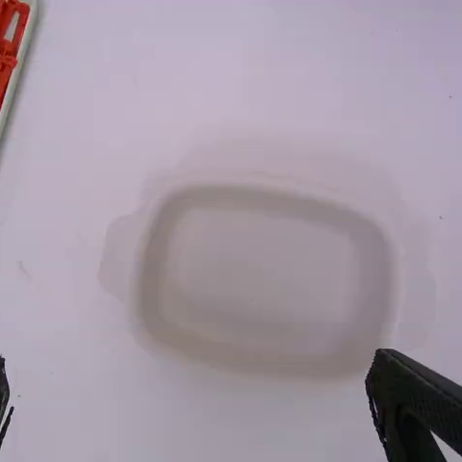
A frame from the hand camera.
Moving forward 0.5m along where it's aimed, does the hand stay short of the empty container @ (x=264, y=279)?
No.
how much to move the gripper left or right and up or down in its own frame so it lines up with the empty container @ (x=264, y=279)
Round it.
Right: 0.06m, down: 0.09m.
